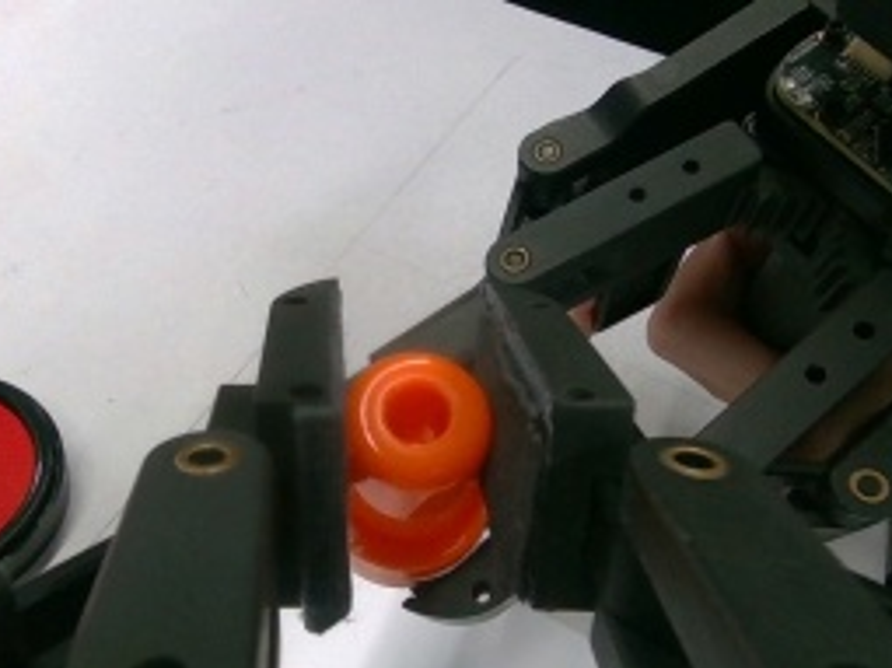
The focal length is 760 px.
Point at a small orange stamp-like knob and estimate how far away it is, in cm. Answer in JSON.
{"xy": [414, 400], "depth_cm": 10.2}
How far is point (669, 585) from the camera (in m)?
0.067
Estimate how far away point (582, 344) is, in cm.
9.2
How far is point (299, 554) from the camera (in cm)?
8.5
